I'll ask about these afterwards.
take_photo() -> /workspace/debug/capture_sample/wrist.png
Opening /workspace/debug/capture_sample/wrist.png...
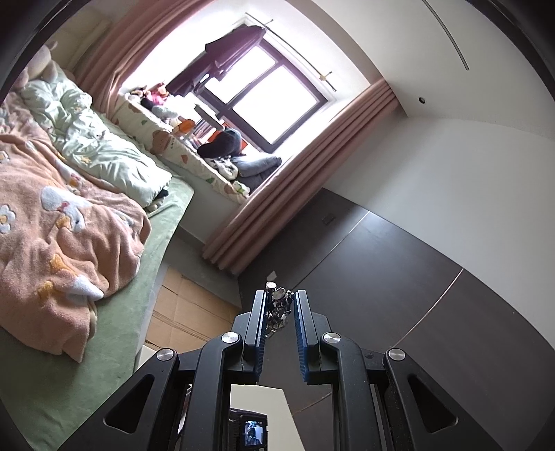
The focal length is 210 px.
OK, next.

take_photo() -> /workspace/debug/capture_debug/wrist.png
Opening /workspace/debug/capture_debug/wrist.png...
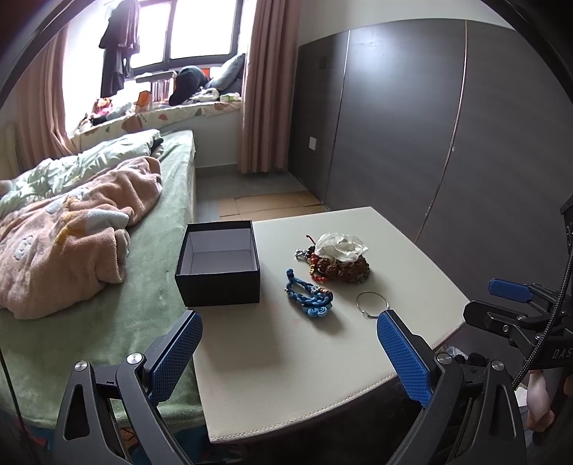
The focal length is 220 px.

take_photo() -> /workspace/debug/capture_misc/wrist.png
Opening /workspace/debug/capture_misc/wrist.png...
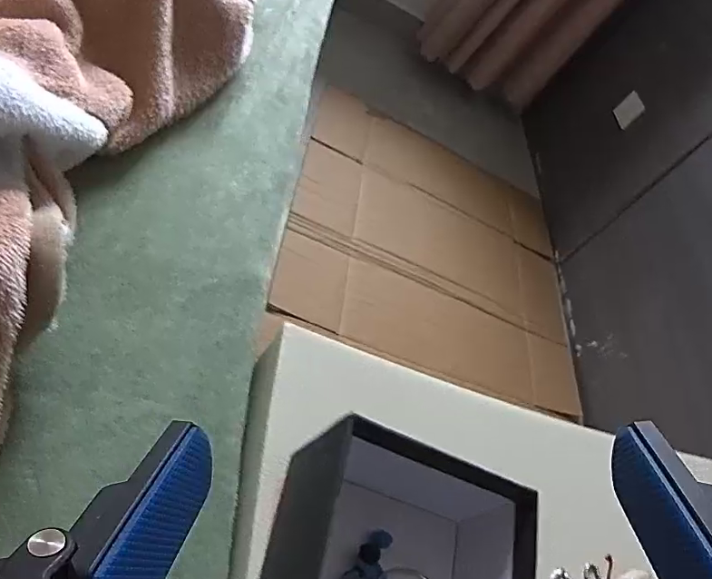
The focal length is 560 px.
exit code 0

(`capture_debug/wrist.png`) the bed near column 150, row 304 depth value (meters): 0.3
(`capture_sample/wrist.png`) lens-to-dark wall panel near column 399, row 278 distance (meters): 0.9
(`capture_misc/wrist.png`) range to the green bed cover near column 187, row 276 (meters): 0.3
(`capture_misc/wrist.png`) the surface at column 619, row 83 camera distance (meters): 1.3
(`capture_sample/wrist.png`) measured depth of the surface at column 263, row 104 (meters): 2.3
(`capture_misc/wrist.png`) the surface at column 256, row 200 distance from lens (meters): 0.3
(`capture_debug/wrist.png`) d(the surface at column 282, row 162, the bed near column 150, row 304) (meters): 1.8
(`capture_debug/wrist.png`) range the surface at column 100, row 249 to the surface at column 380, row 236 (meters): 0.5
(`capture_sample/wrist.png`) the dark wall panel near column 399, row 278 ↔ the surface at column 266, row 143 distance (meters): 2.3
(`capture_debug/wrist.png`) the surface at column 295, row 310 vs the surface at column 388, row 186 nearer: surface at column 295, row 310
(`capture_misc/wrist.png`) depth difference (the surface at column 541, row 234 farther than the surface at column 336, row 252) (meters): 0.4
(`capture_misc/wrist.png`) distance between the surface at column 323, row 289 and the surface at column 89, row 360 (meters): 0.7
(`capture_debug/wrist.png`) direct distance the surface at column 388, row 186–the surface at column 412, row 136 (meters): 0.3
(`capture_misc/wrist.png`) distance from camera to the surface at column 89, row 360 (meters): 0.2
